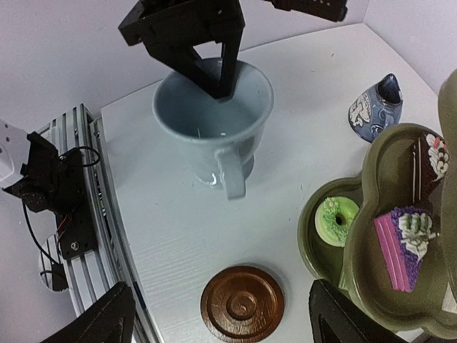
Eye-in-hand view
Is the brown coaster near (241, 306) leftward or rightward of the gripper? right
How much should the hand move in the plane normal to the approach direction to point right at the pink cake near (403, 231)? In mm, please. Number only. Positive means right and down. (+146, +25)
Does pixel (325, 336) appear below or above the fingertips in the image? below
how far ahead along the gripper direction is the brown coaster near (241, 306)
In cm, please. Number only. 11.9
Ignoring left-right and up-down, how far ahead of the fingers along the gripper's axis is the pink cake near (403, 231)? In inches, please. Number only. 2.2
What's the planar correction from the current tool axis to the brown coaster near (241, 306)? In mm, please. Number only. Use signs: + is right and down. (+26, +199)
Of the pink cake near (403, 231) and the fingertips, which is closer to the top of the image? the pink cake near (403, 231)
